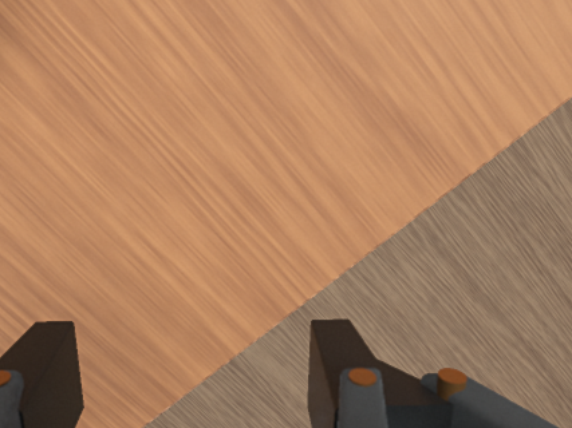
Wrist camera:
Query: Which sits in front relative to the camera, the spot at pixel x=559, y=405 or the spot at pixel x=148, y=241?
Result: spot at pixel x=148, y=241
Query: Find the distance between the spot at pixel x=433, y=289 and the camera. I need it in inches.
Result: 46.4
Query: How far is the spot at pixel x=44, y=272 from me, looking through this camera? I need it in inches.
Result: 9.1
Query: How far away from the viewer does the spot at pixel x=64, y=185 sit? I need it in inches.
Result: 8.7
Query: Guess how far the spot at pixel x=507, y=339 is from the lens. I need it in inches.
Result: 48.5
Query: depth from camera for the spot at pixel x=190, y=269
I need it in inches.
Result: 9.4
